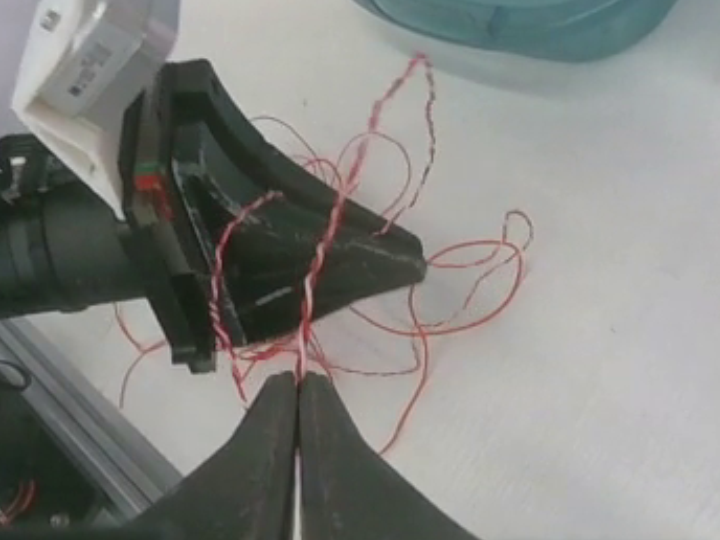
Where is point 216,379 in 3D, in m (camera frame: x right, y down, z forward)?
(-0.101, 0.077, 0.564)

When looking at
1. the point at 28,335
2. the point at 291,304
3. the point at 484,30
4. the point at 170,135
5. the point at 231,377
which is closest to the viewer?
the point at 170,135

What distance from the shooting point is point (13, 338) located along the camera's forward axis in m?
0.684

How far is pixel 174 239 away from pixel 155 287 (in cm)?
2.3

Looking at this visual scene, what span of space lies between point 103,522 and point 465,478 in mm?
274

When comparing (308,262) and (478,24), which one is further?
(478,24)

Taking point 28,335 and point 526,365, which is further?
point 28,335

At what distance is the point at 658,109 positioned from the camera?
48.7 centimetres

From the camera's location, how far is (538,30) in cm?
44.7

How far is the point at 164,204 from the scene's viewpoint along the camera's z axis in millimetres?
261

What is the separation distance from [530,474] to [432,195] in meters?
0.189

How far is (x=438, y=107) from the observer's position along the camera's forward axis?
56.0 centimetres

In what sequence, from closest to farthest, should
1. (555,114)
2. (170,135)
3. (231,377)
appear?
1. (170,135)
2. (555,114)
3. (231,377)

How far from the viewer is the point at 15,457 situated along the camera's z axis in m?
0.573

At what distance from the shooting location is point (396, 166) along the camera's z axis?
0.558m

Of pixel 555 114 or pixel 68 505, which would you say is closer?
pixel 555 114

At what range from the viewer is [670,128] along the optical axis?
47.8cm

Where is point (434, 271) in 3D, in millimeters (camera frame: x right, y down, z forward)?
(46, 1, 515)

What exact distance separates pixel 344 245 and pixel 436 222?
22.1 centimetres

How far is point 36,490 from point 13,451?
0.116 ft

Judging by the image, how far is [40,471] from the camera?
586 mm

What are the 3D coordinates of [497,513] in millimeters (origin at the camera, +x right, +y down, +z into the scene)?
(74, 132, 442)

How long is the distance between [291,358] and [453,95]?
0.207m
